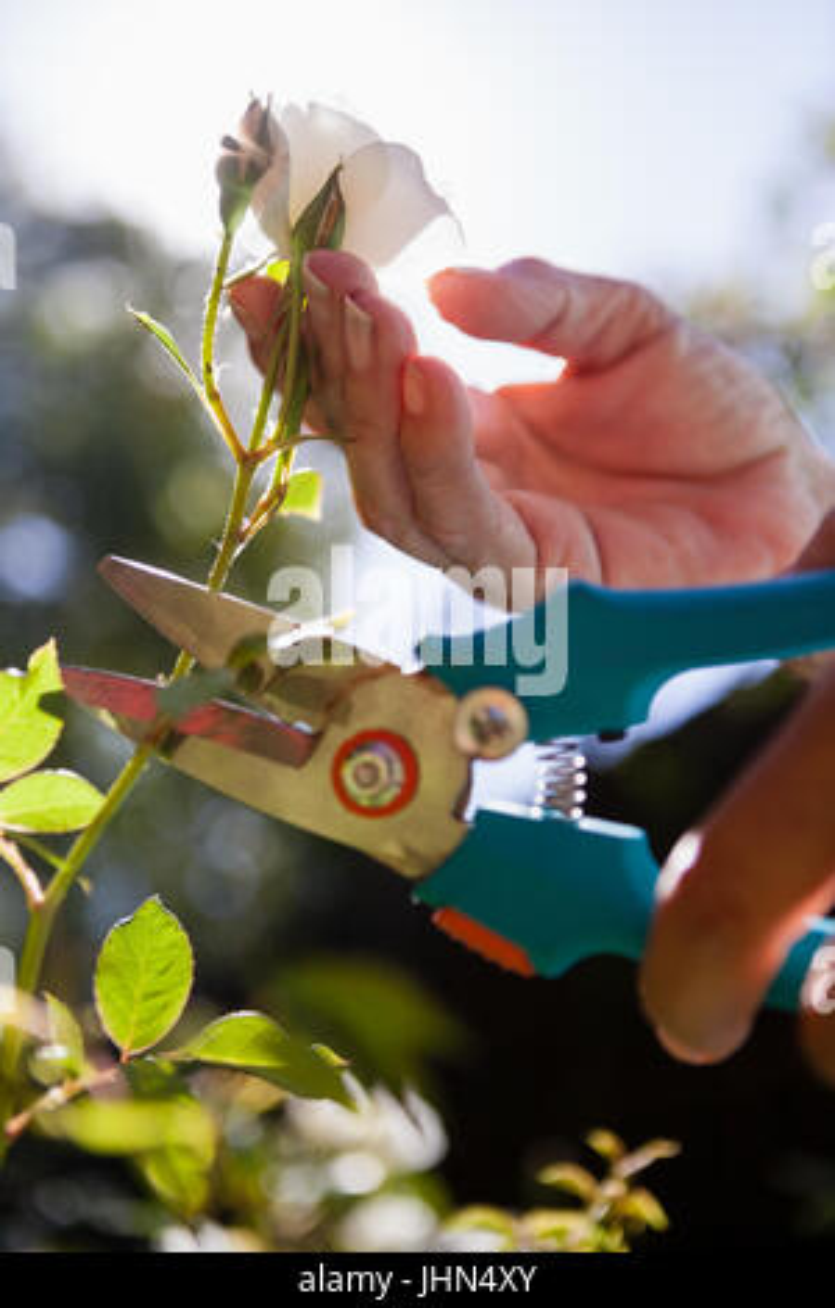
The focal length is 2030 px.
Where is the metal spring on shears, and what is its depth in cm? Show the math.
Position in the image: (560, 777)
Opposite edges: (558, 741), (563, 816)
Apparent span = √((563 − 558)² + (816 − 741)²) = 75 px
Physical span ≈ 1.7 cm
Distance from the camera = focal length × physical span / apparent span = 2030 × 1.7 / 75 = 46.0 cm
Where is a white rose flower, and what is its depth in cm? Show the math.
Position in the image: (363, 182)
Opposite edges: (263, 137), (449, 215)
Apparent span = √((449 − 263)² + (215 − 137)²) = 202 px
Physical span ≈ 4.2 cm
Distance from the camera = focal length × physical span / apparent span = 2030 × 4.2 / 202 = 42.2 cm
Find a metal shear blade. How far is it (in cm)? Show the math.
Position in the image: (288, 766)
Opposite edges: (101, 569), (466, 827)
Apparent span = √((466 − 101)² + (827 − 569)²) = 447 px
Physical span ≈ 9.8 cm
Distance from the camera = focal length × physical span / apparent span = 2030 × 9.8 / 447 = 44.5 cm
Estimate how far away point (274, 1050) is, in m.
0.38
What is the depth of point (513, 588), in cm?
52.4
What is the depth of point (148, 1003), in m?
0.39
